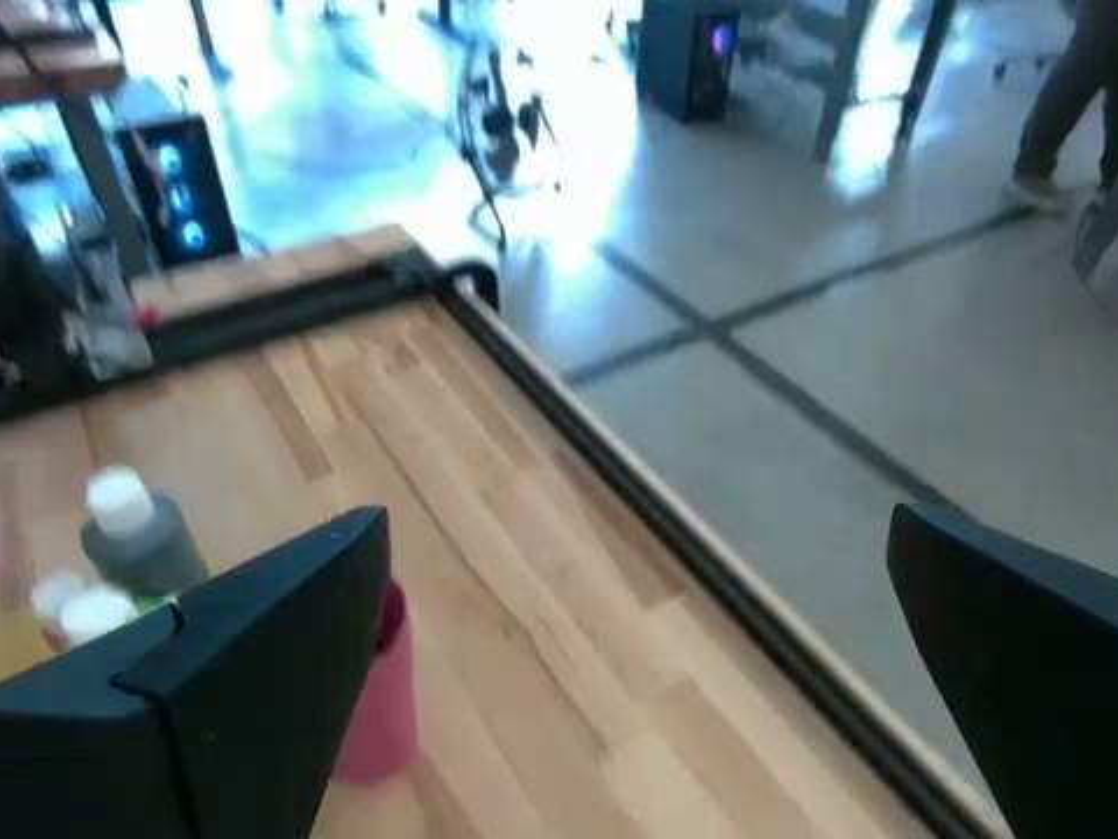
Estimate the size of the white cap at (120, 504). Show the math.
Physical size ≈ 3.6 cm
Edges: (100, 471), (136, 531)
Size in the image = √((136 - 100)² + (531 - 471)²) = 70 px
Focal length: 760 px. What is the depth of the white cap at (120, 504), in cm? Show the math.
Depth = focal length · physical size / size in the image = 760 · 3.6 / 70 = 39.1 cm
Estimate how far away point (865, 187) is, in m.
3.09
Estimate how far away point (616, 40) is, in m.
4.26
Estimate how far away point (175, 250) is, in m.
2.19
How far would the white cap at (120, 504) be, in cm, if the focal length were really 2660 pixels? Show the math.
Depth = focal length · physical size / size in the image = 2660 · 3.6 / 70 = 136.8 cm
